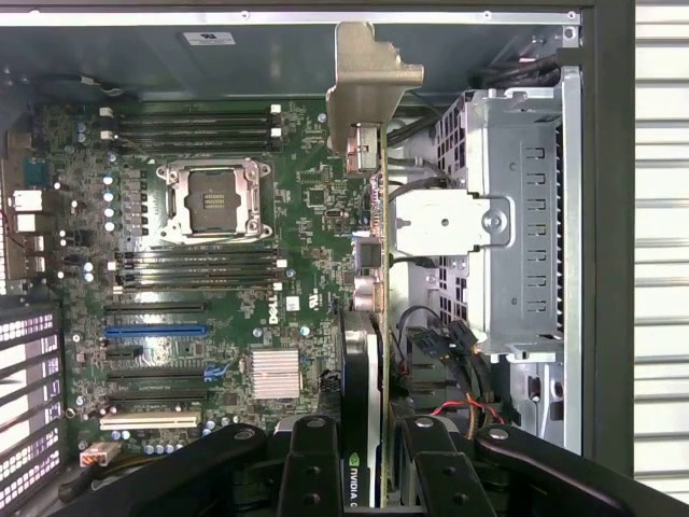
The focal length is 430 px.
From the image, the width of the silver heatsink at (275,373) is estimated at 0.043 m.
